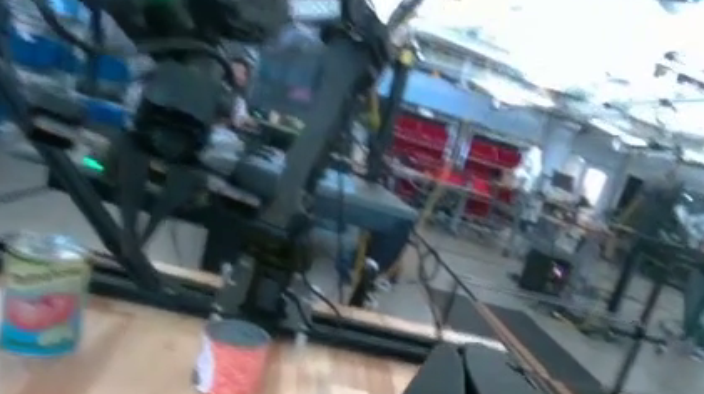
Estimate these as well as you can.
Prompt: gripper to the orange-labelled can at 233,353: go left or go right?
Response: left

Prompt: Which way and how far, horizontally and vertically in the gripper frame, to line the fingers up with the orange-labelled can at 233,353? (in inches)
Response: left 6.6 inches, then down 7.5 inches

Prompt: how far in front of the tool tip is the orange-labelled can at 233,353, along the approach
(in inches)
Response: 14.1 inches

